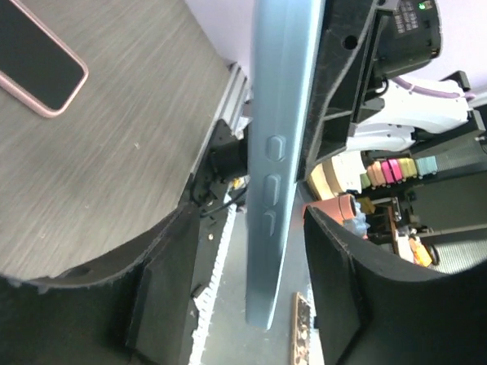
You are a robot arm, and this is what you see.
Question: How much do the fingers need to go left or right to get in line with the blue case at (290, 2)?
Answer: Right by 0.009m

Question: In the approach direction, what's the distance between the fingertips and the phone at (38, 69)?
Answer: 0.195m

Question: What lateral offset separates the phone at (38, 69) from the gripper's fingertips?
Answer: Left by 0.209m

Question: Can you tell how far the blue case at (290, 2) is from the camera?
Answer: 0.060m

